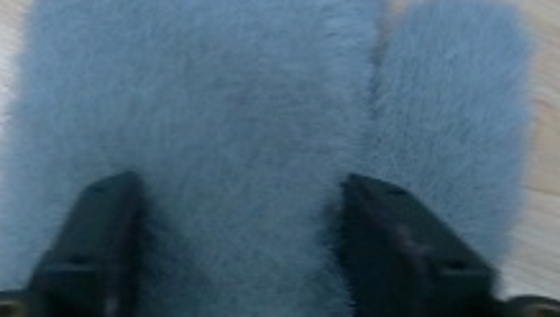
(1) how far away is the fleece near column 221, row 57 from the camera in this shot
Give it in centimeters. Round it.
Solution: Somewhere near 12 cm.
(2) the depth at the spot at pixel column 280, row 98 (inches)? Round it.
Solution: Its depth is about 4 in.
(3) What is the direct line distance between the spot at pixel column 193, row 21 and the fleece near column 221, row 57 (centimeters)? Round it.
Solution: Looks like 1 cm.
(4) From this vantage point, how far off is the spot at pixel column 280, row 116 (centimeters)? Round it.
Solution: Maybe 11 cm.
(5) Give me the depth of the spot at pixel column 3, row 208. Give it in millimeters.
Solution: Close to 100 mm.
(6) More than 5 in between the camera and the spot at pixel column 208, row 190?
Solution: No.
